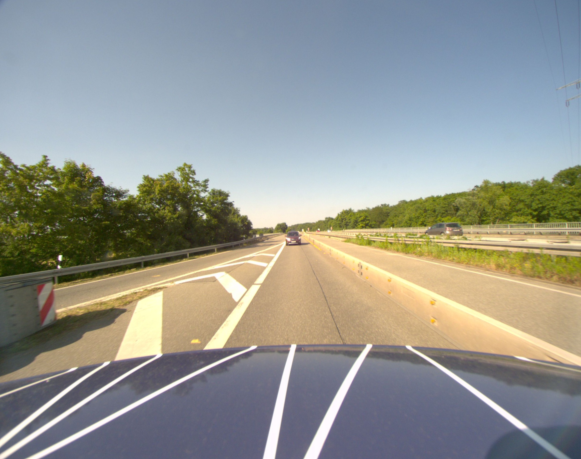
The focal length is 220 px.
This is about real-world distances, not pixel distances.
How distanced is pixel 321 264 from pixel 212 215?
21.4 metres

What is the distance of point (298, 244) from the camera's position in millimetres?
26863

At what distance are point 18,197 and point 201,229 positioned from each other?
54.2ft

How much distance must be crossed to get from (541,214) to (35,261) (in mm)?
71909

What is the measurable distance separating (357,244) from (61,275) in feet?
69.7

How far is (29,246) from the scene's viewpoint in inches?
479

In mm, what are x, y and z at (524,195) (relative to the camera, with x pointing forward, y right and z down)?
(48512, 51537, -7401)

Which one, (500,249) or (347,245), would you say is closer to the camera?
(500,249)

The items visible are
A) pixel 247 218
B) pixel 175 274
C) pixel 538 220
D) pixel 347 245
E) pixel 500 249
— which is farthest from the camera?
pixel 538 220

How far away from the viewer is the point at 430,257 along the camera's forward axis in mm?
10686

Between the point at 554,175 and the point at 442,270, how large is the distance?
259ft

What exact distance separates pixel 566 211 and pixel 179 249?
65.3 m

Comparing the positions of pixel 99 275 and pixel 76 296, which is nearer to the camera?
pixel 76 296

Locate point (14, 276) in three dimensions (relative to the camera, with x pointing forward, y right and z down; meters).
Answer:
(10.32, -12.52, 2.13)

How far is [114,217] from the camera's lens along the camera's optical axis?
1596 cm

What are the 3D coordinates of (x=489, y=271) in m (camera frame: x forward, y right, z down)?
(7.53, 6.82, 1.43)

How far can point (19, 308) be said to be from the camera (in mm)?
3438

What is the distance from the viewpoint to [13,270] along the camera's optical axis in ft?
34.1

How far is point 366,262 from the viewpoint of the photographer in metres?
11.4

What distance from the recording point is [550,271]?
5623 millimetres

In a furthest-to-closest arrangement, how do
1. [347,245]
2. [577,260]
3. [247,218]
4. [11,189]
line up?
[247,218], [347,245], [11,189], [577,260]

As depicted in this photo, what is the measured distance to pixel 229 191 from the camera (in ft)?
101

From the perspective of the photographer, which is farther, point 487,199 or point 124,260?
point 487,199
